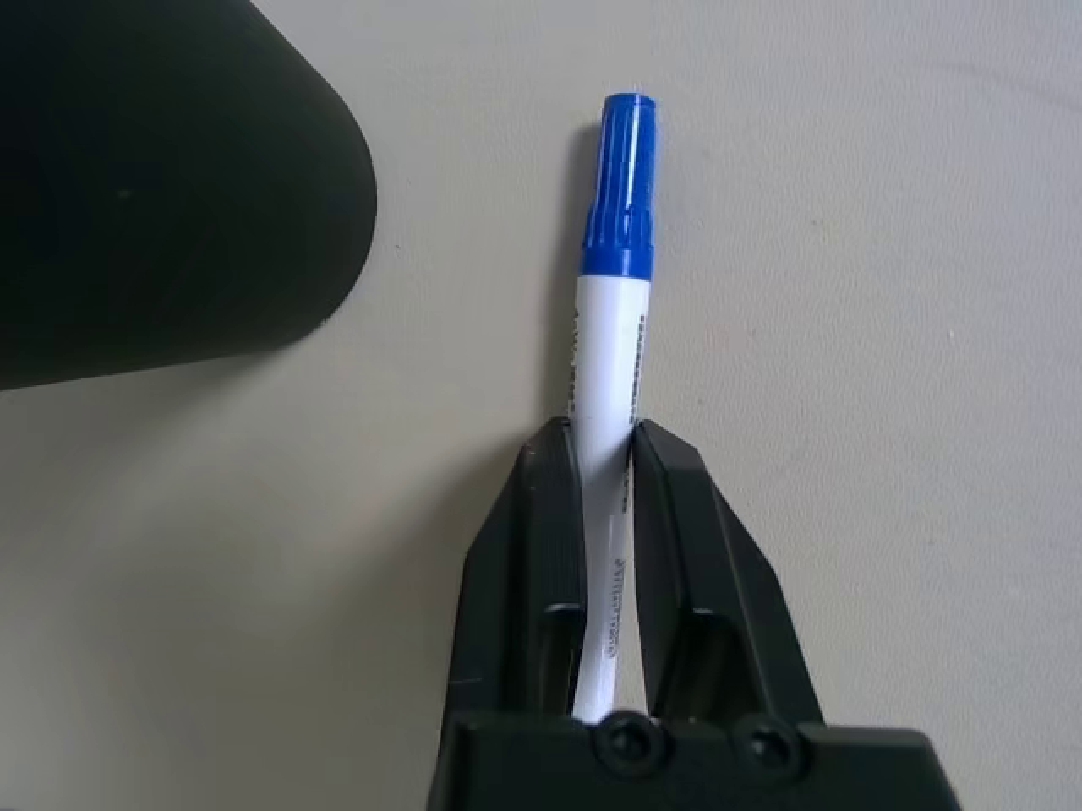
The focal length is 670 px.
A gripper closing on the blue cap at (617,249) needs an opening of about 1 cm.
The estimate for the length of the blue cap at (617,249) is 3 cm.
